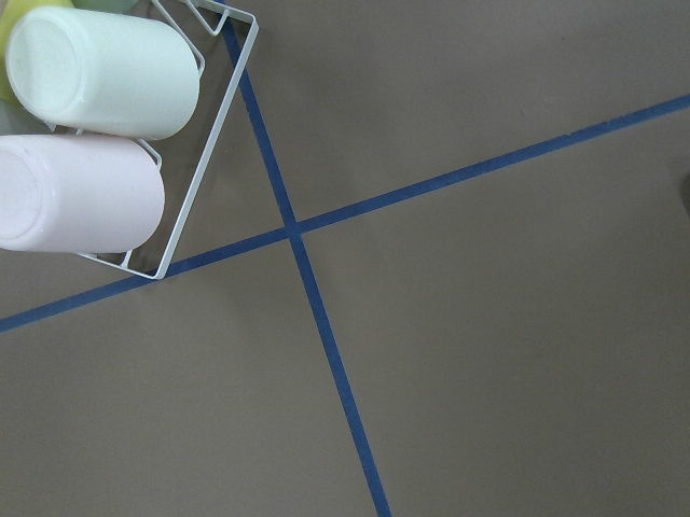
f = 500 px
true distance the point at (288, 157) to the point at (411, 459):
26 cm
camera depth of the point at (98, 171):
27 cm
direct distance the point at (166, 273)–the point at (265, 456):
16 cm
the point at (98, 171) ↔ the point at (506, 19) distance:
34 cm
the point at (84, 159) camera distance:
26 cm
